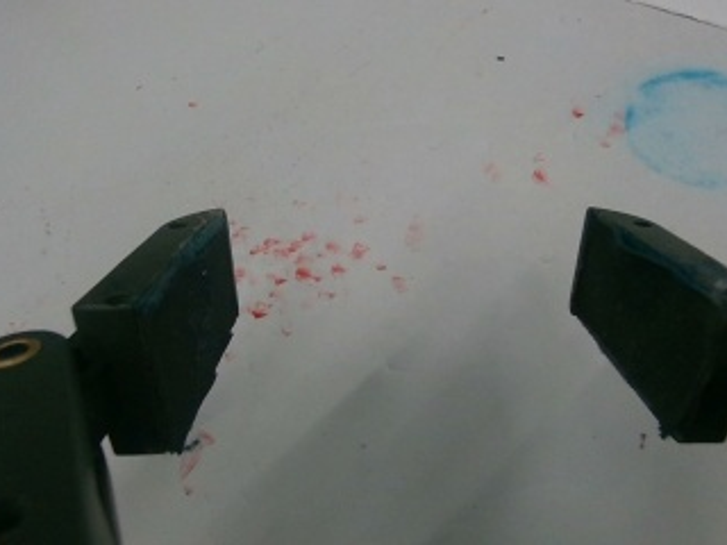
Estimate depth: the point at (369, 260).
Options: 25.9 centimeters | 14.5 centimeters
14.5 centimeters
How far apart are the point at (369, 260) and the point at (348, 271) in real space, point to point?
0.7 centimeters.
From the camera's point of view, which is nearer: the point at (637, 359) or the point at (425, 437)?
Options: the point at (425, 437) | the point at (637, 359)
the point at (637, 359)
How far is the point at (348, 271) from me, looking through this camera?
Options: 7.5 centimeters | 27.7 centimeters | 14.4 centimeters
14.4 centimeters
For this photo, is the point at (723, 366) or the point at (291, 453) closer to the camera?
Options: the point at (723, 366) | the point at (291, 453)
the point at (723, 366)
